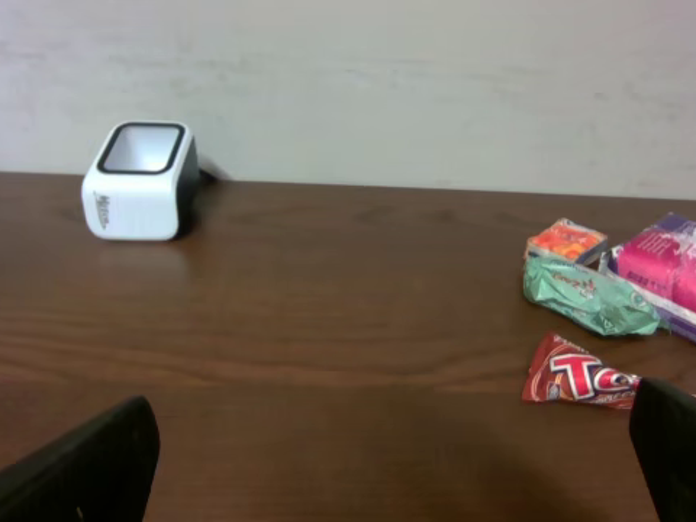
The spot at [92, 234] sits 0.494 m from the camera.
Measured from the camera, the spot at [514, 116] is 0.562 m away.
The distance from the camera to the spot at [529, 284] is 0.397 m.
